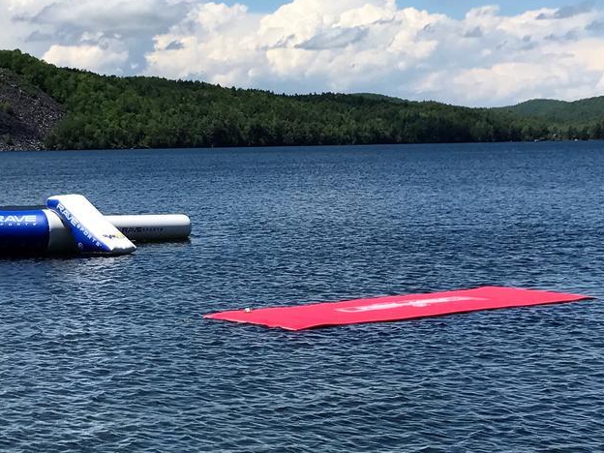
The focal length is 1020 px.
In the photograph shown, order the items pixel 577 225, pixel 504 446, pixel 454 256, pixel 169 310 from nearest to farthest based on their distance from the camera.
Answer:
pixel 504 446, pixel 169 310, pixel 454 256, pixel 577 225

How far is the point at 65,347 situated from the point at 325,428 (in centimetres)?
1210

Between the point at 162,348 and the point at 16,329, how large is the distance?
21.4 feet

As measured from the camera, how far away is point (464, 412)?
25.7 meters

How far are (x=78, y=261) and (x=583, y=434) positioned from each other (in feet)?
120

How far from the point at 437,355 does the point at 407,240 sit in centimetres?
3619

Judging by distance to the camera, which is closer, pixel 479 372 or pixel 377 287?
pixel 479 372

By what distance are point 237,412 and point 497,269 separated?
99.2 feet

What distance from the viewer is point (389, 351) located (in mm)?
32492

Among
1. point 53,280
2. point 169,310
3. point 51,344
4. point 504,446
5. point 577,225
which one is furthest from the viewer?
point 577,225

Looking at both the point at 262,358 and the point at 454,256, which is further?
the point at 454,256

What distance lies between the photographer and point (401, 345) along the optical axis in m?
33.5

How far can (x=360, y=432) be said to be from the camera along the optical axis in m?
24.0

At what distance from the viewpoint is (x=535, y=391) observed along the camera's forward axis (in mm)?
27903

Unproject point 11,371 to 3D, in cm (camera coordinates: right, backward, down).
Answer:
(-862, -2966, 431)

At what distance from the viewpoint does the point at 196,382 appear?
28.4 meters

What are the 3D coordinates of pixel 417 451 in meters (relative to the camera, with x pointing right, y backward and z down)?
(2.50, -22.77, 4.92)

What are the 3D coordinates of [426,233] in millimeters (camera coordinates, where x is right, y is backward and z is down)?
(8616, -72586, 506)

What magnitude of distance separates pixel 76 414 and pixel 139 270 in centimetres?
2713

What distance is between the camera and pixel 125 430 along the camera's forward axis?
23.9 metres

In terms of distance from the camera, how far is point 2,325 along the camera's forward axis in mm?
36832

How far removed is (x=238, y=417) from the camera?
985 inches

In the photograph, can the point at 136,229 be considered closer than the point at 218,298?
No
